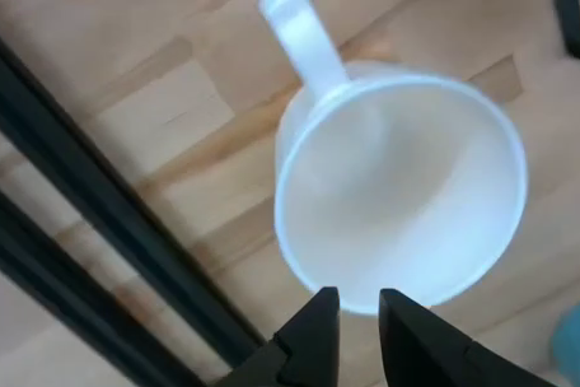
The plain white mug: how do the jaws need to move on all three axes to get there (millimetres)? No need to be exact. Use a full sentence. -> Getting the fingertips onto the plain white mug requires moving 31 millimeters right, 9 millimeters up and 116 millimeters forward.
